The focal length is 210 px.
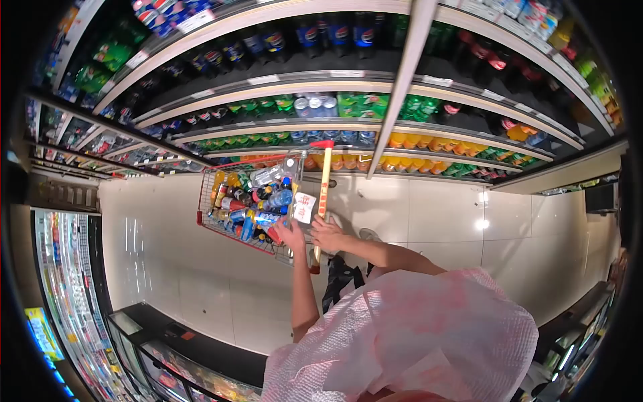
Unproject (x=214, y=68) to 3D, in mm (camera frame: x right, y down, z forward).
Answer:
(-383, -475, 547)

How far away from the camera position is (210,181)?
1.21 metres

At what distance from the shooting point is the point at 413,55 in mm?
306

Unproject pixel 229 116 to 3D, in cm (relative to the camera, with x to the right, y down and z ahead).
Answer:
(-44.7, -40.9, 86.7)

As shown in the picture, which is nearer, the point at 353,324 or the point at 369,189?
the point at 353,324

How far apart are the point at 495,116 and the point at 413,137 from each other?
0.48m

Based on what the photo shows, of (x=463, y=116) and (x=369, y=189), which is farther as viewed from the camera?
(x=369, y=189)

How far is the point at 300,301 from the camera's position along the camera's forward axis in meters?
0.54

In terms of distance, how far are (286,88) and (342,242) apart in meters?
0.52

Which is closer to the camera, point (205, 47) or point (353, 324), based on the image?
point (353, 324)

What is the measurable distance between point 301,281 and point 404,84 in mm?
610

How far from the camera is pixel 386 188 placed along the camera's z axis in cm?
163.5

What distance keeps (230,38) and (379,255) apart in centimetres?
76.8

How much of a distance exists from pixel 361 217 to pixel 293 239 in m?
1.04

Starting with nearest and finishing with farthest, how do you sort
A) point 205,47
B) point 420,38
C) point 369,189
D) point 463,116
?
point 420,38 → point 205,47 → point 463,116 → point 369,189

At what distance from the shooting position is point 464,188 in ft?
4.91

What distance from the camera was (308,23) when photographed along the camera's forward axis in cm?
41.7

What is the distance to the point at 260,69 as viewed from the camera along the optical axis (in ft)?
1.92

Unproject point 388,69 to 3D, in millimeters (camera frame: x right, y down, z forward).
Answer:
(216, -426, 538)

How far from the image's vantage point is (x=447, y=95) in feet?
1.57

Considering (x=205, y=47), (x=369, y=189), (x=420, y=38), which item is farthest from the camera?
(x=369, y=189)

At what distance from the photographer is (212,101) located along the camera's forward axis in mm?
678

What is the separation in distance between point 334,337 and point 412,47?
551 millimetres
